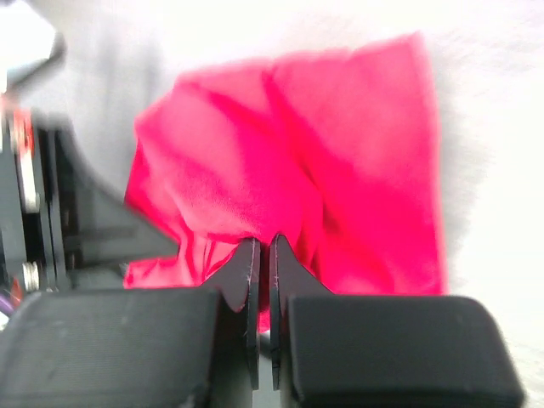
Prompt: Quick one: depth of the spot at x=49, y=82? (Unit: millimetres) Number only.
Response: 326

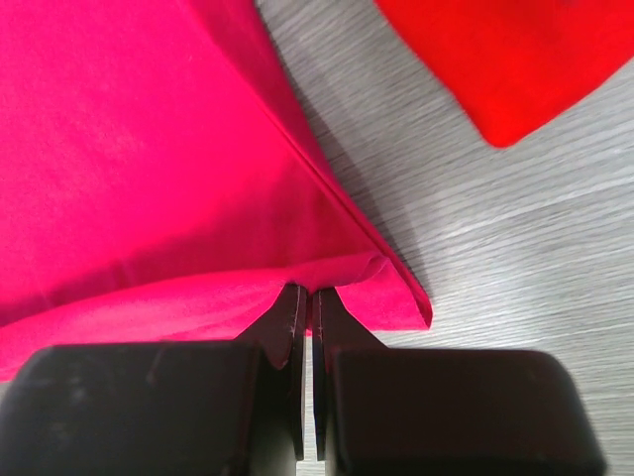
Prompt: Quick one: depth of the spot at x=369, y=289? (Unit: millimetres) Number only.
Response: 183

